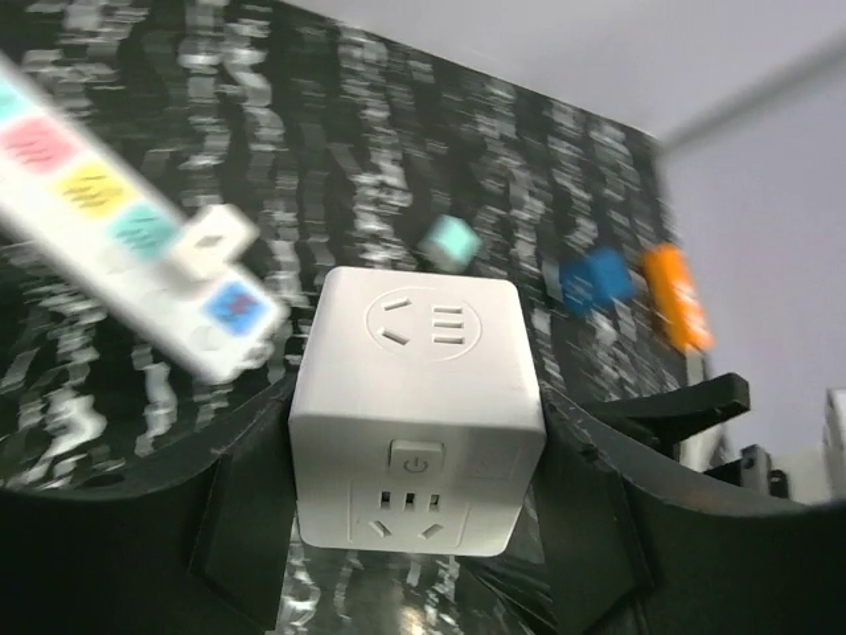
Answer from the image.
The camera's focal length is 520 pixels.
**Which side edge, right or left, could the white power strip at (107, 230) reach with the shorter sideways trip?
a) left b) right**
a

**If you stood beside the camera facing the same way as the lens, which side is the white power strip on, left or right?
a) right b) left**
b

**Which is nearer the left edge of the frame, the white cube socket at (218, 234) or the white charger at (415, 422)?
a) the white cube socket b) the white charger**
a

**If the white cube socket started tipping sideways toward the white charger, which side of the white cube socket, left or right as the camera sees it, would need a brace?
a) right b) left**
a

